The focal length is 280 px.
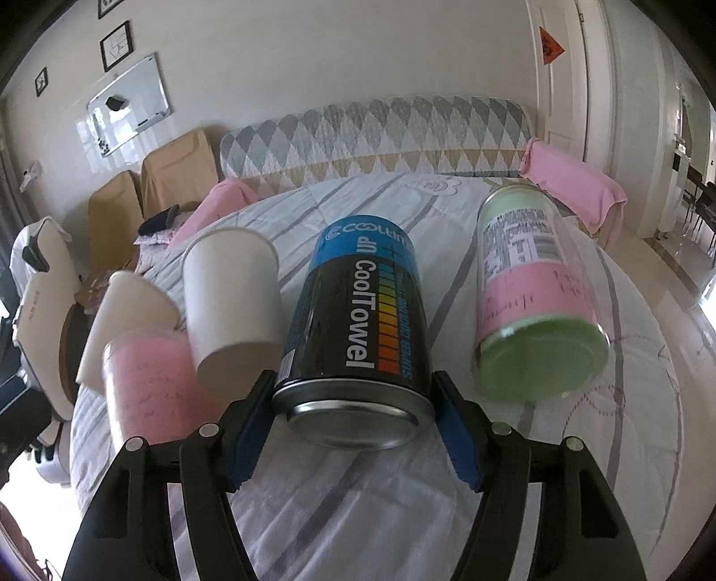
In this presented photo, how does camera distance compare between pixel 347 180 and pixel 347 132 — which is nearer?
pixel 347 180

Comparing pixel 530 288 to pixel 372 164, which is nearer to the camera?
pixel 530 288

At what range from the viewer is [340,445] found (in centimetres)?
10.9

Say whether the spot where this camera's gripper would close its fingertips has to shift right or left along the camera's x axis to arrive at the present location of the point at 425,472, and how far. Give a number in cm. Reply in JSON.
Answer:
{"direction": "right", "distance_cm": 3.1}

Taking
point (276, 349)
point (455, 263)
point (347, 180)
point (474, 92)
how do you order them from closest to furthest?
1. point (276, 349)
2. point (455, 263)
3. point (347, 180)
4. point (474, 92)

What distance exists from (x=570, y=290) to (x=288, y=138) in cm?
124.1

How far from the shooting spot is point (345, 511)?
0.096 meters

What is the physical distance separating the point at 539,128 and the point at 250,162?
168.0 centimetres

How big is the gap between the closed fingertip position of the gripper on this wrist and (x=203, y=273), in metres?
0.103

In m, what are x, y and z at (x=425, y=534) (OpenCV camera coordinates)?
(0.030, 0.095, 0.082)

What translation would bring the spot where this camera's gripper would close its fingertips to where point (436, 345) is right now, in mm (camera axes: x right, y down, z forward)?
(46, -14, 22)

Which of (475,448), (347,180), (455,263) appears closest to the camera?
(475,448)

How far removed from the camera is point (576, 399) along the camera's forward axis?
10.6 centimetres

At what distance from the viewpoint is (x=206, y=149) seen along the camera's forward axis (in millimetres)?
1052

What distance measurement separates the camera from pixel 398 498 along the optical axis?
3.82 inches

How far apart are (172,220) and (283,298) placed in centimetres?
123.9

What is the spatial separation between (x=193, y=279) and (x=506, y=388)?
0.578ft

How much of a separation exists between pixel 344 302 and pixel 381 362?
0.095ft

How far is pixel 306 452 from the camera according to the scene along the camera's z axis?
0.394 ft

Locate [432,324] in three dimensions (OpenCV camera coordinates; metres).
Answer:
(0.048, 0.011, 0.162)

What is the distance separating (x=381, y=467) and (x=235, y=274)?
0.402 ft

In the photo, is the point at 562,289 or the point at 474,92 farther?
the point at 474,92

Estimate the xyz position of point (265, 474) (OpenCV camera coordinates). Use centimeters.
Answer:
(-4.3, 8.3, 11.3)

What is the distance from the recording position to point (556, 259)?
94mm

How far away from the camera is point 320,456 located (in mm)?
118

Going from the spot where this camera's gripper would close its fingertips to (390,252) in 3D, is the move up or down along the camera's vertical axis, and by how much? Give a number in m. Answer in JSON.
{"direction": "up", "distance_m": 0.062}

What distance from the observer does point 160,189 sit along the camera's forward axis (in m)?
1.129
